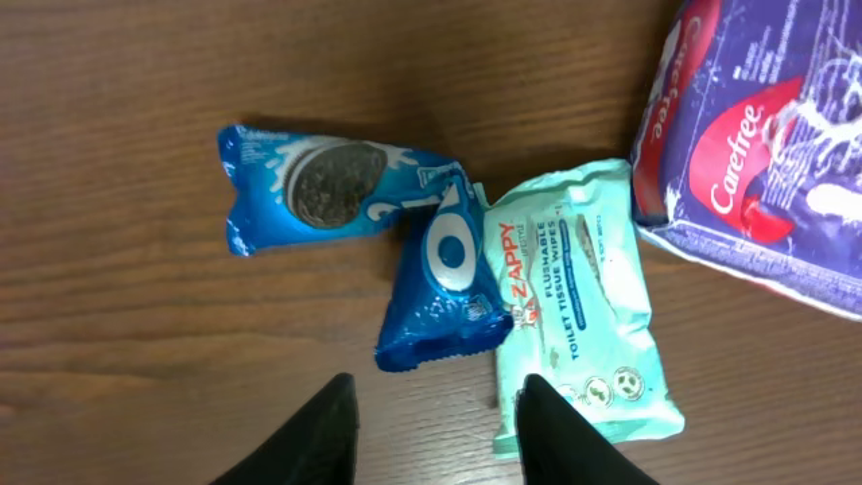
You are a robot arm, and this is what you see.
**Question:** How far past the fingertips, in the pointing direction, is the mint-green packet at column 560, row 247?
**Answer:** about 10.2 cm

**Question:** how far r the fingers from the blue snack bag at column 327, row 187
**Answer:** about 11.8 cm

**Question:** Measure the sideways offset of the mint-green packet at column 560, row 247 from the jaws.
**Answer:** right by 5.6 cm

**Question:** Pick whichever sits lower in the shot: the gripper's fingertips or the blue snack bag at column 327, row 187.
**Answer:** the gripper's fingertips

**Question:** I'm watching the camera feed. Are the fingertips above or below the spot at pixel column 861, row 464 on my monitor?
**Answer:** above

